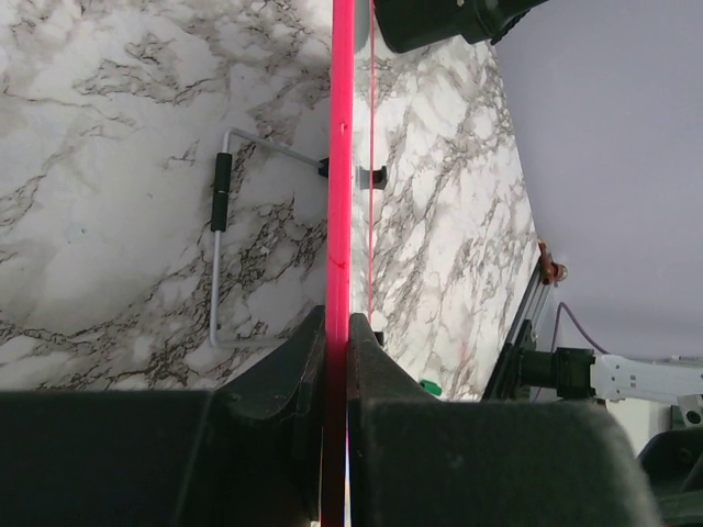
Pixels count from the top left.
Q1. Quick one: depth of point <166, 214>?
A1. 267 millimeters

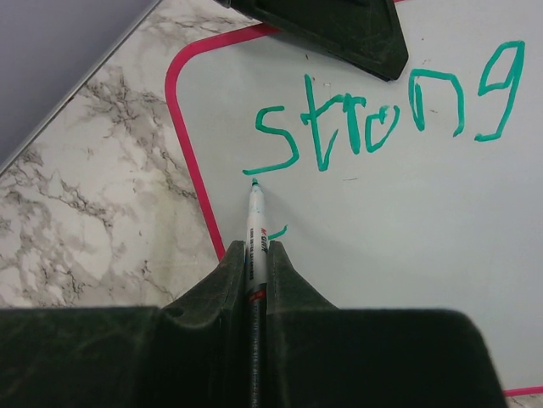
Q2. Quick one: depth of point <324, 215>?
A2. 196 millimeters

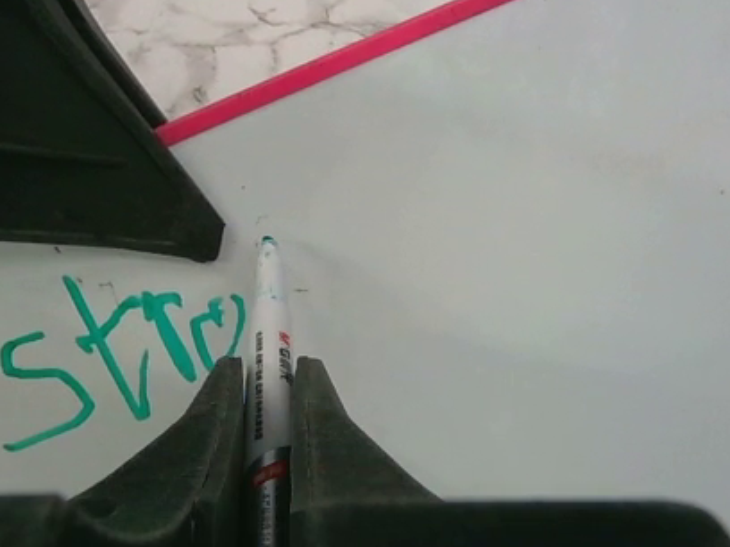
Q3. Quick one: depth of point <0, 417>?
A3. 206 millimeters

